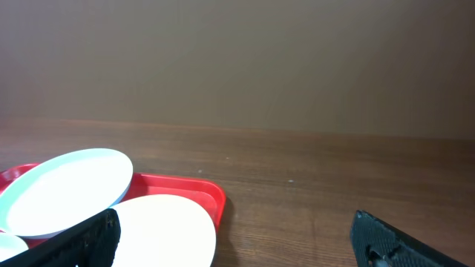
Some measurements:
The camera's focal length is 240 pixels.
Prompt: Straight-line distance, gripper fingertips to the blue plate located at [67, 191], in mm? Number only.
Response: 396

Prompt: Which way should you move, and how far in each direction, so you point directly at the white plate located at [167, 230], in mm? Number only. Use signs: + is left and down.
Response: (90, 177)

Prompt: How much reach is still needed along the approach axis to get level with the white plate located at [167, 230], in mm? Number only.
Response: 161

